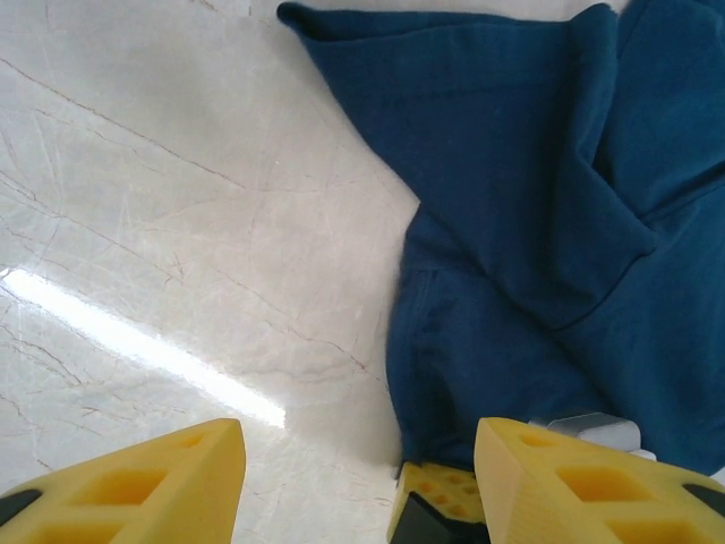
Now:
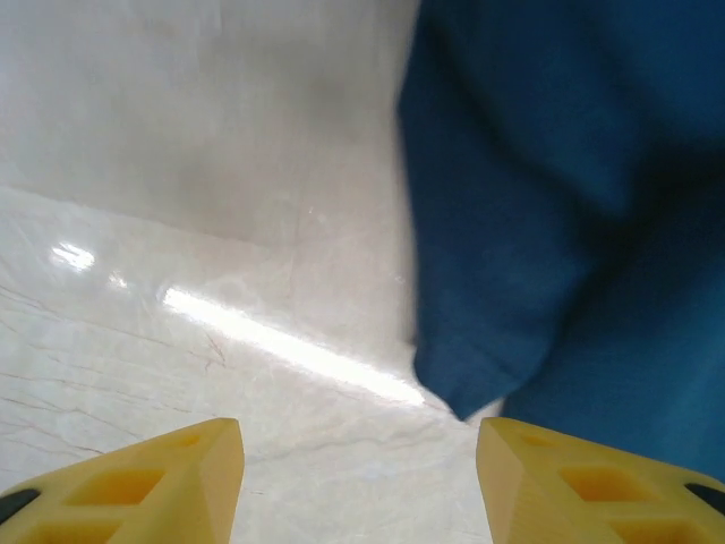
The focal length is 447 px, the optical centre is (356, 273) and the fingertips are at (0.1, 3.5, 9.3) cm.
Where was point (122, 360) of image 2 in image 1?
[92, 262]
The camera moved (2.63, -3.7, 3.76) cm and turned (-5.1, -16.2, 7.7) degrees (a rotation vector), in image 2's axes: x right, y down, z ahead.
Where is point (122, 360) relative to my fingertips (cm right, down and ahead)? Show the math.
Same point in image 1: (92, 262)
Lens distortion: small
Without the rotation = (92, 262) rotated by (5.1, 16.2, -7.7) degrees = (239, 249)
Disparity in x = 239 - 122 = 117 px
Pixels from centre = 239 - 356 = -117 px
Depth = (focal length · move right - pixels from centre · move ahead) / disparity = (447 · 2.63 - (-117) · 3.76) / 117 = (1175.61 - (-439.92)) / 117 = 1615.53 / 117 = 13.8 cm
Right of the camera = (x - centre x) · depth / focal length = (122 - 356) · 13.8 / 447 = -7.2 cm
Down from the camera = (y - centre y) · depth / focal length = (360 - 273) · 13.8 / 447 = 2.7 cm
From the fingertips = (right, down, depth) - fingertips = (-7.2, 2.7, 13.8) - (0.1, 3.5, 9.3) = (-7.3, -0.8, 4.5) cm
Would closing now pinch that exact spot? no
